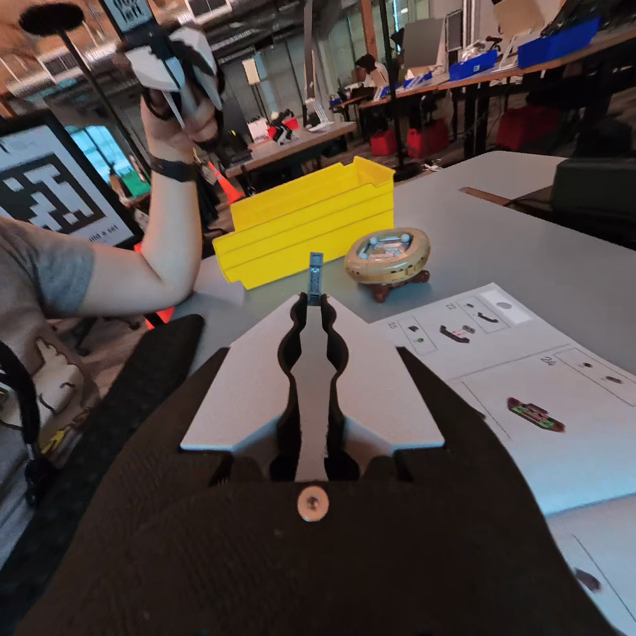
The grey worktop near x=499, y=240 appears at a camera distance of 0.348 m.
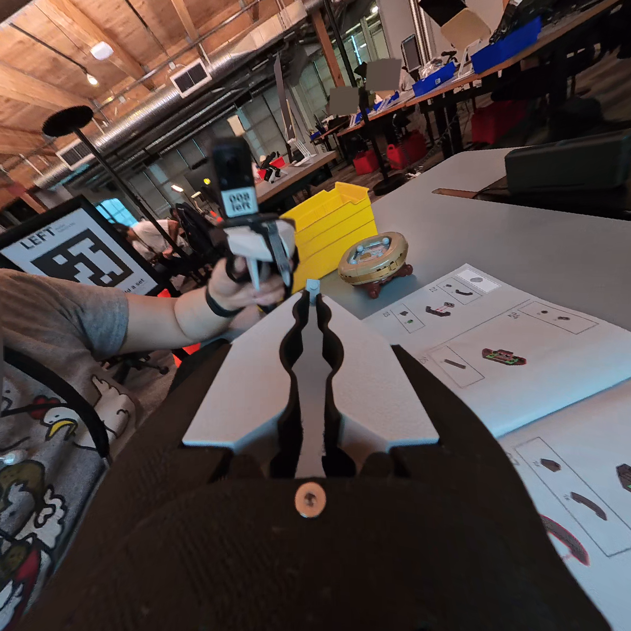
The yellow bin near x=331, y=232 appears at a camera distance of 0.461 m.
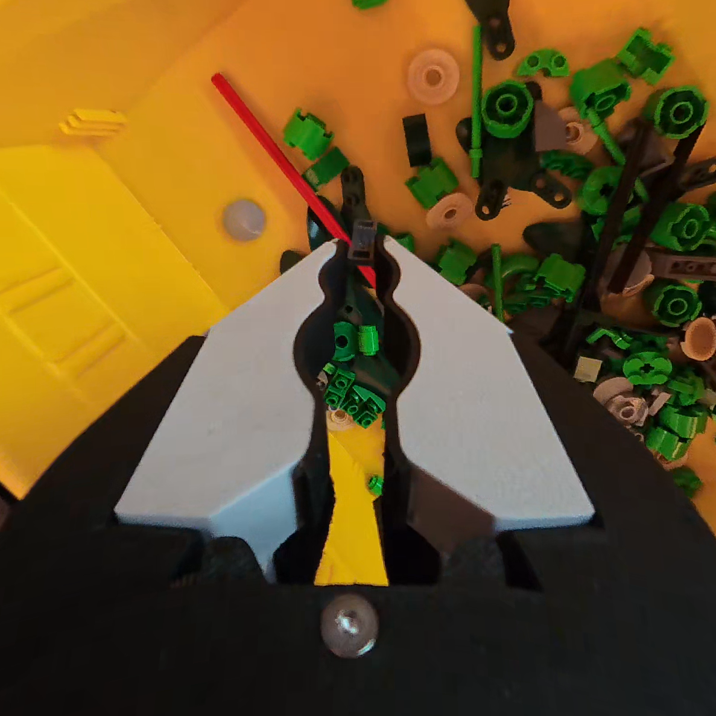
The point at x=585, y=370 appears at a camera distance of 0.183 m.
